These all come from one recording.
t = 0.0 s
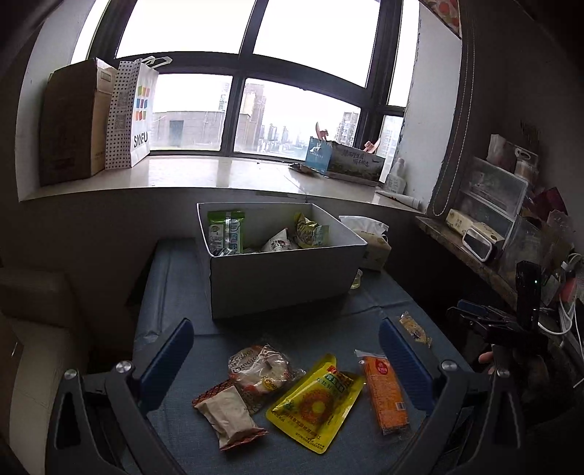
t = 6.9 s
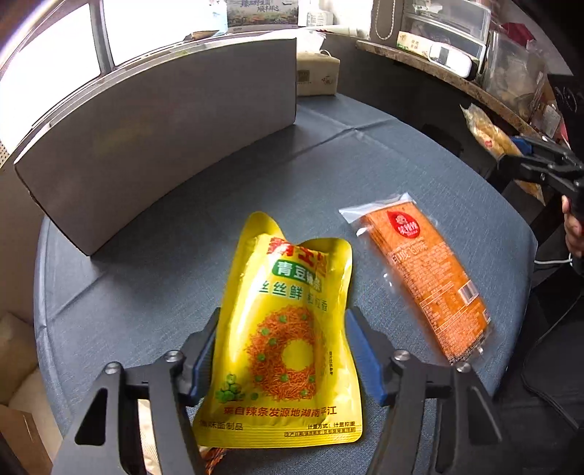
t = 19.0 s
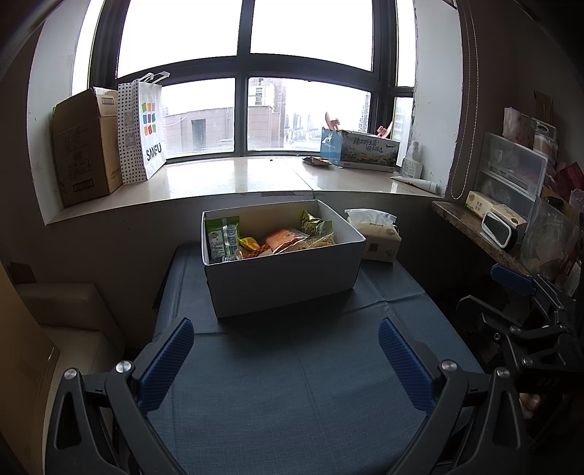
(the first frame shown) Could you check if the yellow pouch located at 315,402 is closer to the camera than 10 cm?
No.
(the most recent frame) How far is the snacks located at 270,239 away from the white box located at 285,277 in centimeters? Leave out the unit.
13.6
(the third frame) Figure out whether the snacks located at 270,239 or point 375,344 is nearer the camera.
point 375,344
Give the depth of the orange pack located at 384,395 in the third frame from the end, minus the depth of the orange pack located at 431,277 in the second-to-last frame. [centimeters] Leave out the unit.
11.7
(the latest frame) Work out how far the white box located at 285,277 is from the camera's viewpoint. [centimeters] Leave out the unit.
37.7
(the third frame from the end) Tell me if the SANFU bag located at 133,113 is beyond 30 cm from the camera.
Yes.
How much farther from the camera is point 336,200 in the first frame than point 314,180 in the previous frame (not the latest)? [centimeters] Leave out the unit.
43.1
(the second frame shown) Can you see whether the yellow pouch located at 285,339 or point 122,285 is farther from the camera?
point 122,285
